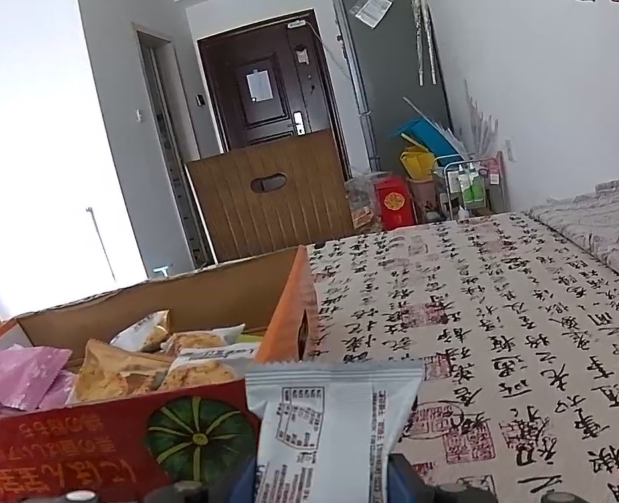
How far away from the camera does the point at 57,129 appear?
8.847ft

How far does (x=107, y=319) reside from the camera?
1.492ft

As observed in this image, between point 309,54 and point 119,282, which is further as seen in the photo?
point 309,54

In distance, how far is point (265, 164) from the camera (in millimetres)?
1285

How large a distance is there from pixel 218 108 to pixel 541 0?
13.175 feet

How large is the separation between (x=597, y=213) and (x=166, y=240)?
120.40 inches

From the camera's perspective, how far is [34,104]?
266.0 centimetres

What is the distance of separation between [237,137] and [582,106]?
4.08 m

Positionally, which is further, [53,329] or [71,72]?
[71,72]

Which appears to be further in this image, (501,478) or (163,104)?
(163,104)

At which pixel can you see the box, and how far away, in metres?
(55, 459), 0.231 metres

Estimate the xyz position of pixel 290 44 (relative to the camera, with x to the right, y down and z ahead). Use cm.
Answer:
(-19.0, -205.1, 456.3)

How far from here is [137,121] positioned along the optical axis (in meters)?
3.18

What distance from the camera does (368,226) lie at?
186.6 cm

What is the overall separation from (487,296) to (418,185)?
181.5 cm

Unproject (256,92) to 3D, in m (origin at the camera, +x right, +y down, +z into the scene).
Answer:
(-0.518, -1.597, 4.728)

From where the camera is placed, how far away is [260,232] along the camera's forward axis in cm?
127.0

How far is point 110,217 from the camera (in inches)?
111.13
